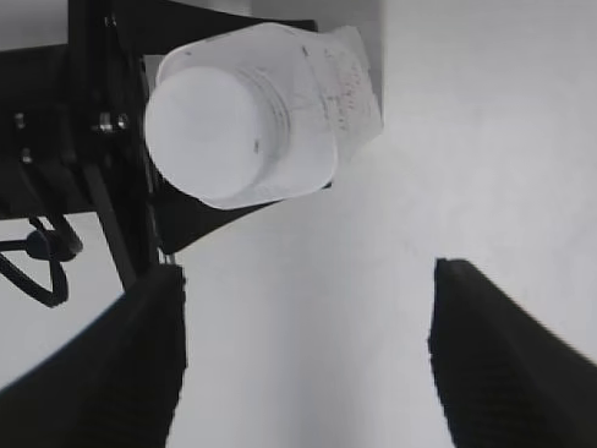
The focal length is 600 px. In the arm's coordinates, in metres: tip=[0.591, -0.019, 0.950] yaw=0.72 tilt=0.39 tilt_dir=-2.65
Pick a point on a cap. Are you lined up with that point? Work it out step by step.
Cap: pixel (211, 136)
Spot straight below the gripper: (443, 118)
Gap right in the picture ≈ -0.046 m
Gap up in the picture ≈ 0.020 m (measured parallel to the ground, though from here the point appears below the landing spot)
Picture right, in the arm's axes = (cos(yaw), sin(yaw)) = (cos(0.72), sin(0.72)) = (0.752, 0.659)
Picture up, in the arm's axes = (-sin(yaw), cos(yaw)) = (-0.659, 0.752)
Move = gap right × picture right + gap up × picture up = -0.046 × (0.752, 0.659) + 0.020 × (-0.659, 0.752) = (-0.048, -0.015) m
Goal = tip + move = (0.591, -0.019) + (-0.048, -0.015) = (0.543, -0.034) m
Distance to move = √((-0.048)² + (-0.015)²) = 0.050 m
Lined up (within 0.02 m)? 0.050 ≥ 0.02, so no
